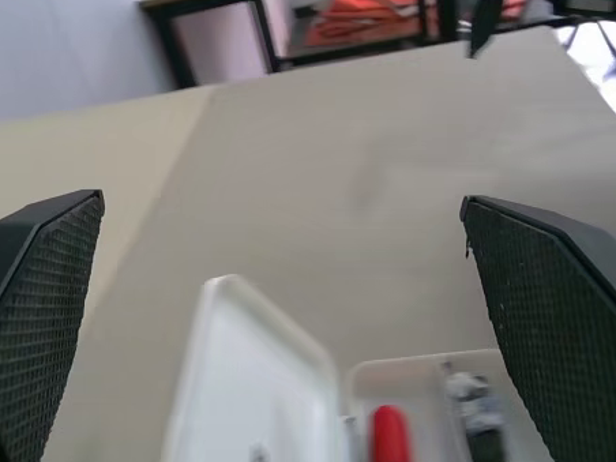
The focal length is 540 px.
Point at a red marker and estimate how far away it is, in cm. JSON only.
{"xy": [391, 454], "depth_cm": 22.2}
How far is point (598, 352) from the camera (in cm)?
6.6
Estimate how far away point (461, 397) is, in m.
0.233
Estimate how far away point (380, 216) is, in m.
0.380
